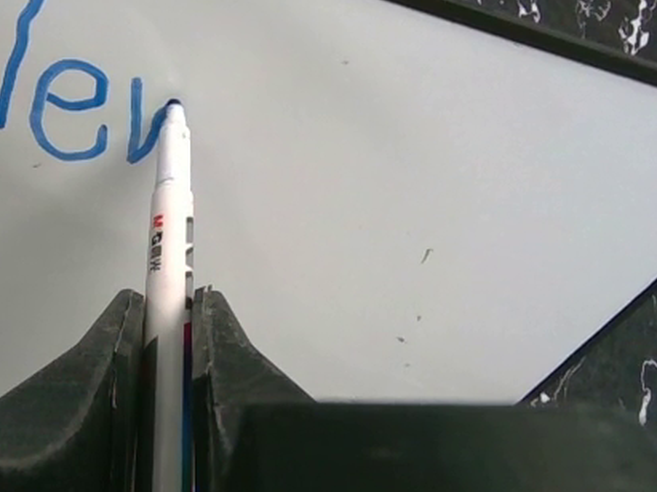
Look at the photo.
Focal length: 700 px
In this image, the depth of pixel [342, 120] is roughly 19.6 centimetres.
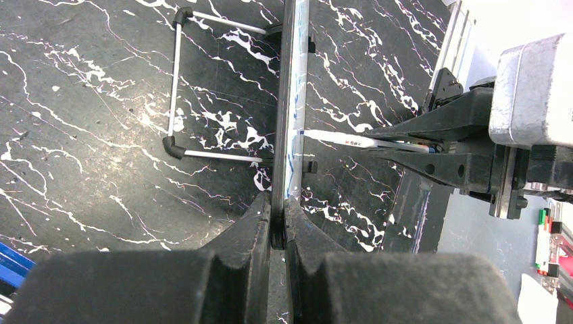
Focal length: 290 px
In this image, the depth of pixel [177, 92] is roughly 29.7 centimetres.
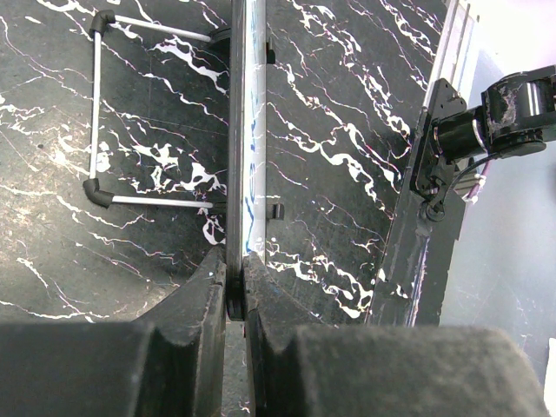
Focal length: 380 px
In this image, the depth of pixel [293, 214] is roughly 38.3 centimetres.
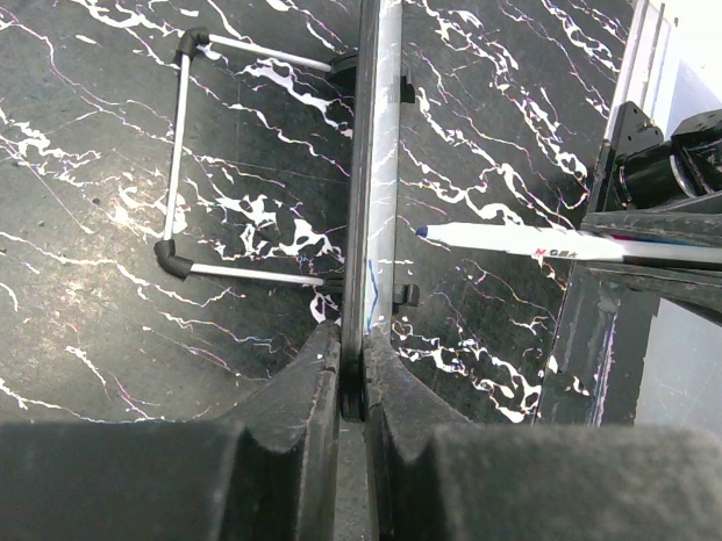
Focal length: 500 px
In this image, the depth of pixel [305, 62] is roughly 36.3 centimetres.
